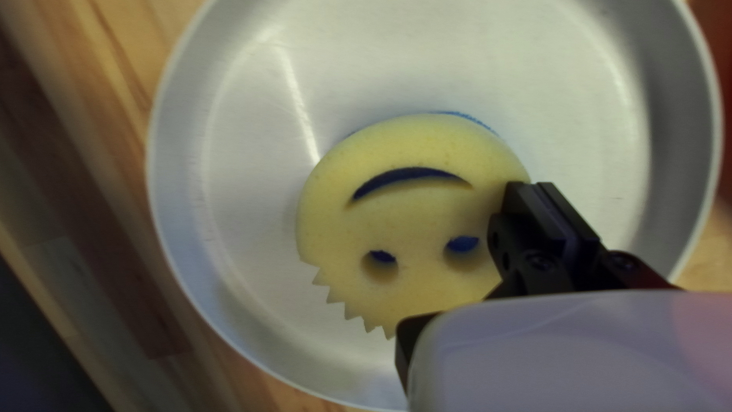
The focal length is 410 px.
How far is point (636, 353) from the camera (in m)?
0.068
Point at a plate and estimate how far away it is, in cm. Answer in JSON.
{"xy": [240, 160], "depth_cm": 20.4}
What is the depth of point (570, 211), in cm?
13.0
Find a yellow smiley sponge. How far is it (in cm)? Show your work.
Pixel: (424, 210)
Endpoints: (306, 262), (526, 171)
Span in the image = √((526 - 306)² + (262 - 171)²) = 238 px
Real span ≈ 9.6 cm
Depth = focal length · real span / span in the image = 410 · 9.6 / 238 = 16.5 cm
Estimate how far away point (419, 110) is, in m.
0.189
